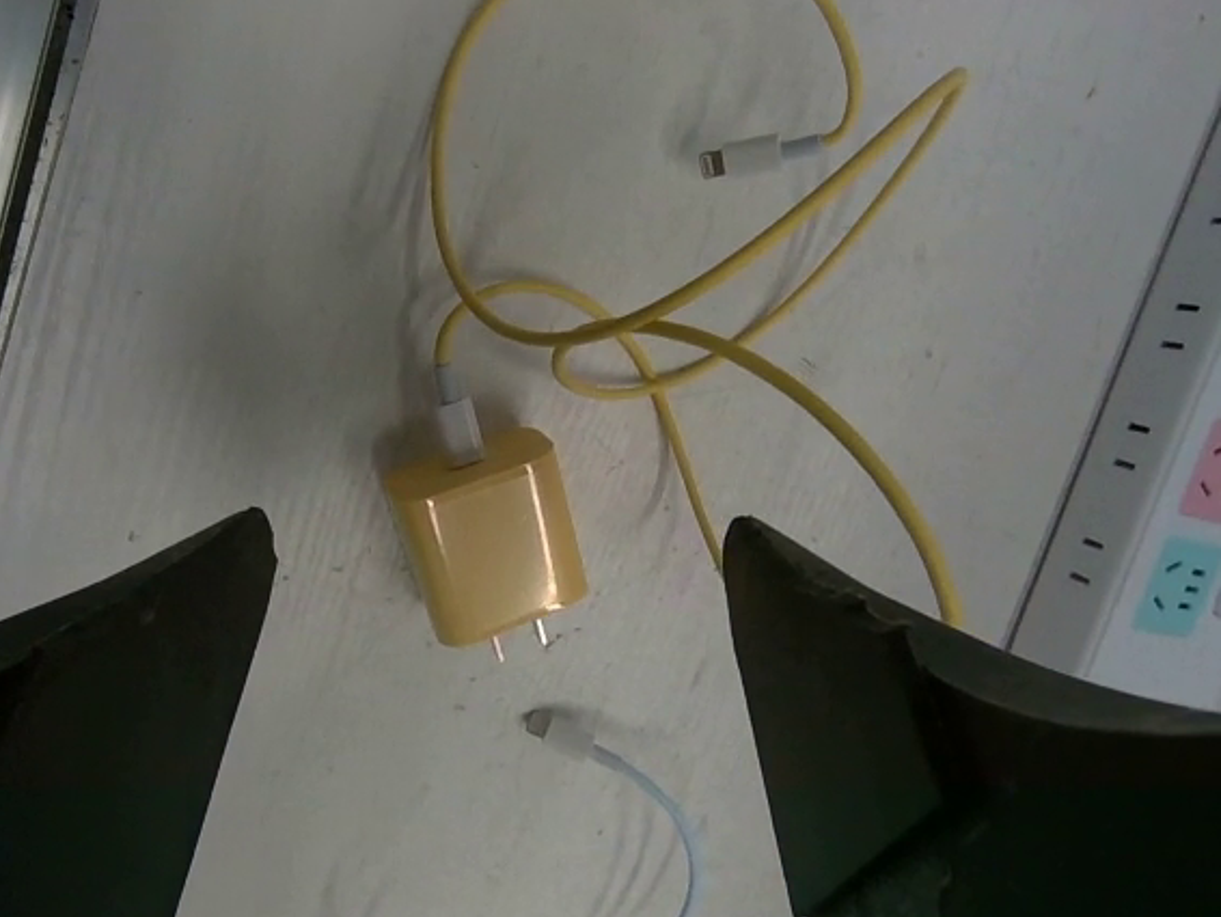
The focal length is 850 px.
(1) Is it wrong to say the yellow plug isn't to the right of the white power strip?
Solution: no
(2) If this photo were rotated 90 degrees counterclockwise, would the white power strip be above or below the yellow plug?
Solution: above
